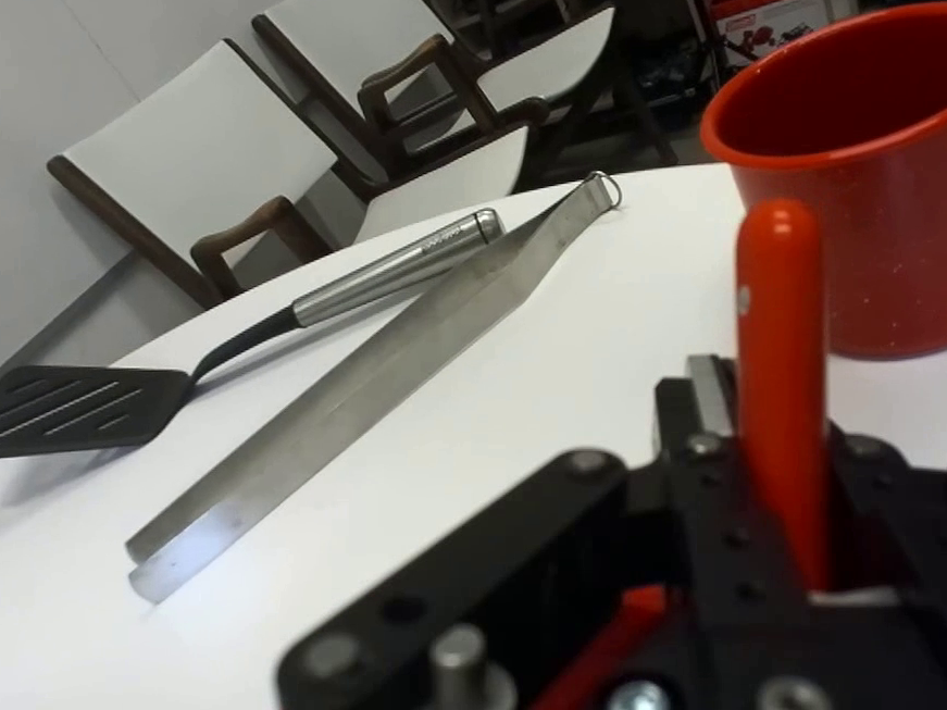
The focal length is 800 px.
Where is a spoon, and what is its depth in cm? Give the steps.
Position in the image: (781, 361)
Edges: (738, 396), (825, 395)
Span in the image = √((825 - 738)² + (396 - 395)²) = 87 px
Actual span ≈ 1.3 cm
Depth = focal length × actual span / span in the image = 800 × 1.3 / 87 = 12.0 cm
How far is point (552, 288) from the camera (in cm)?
37.8
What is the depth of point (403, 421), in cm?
34.7
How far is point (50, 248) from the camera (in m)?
1.357
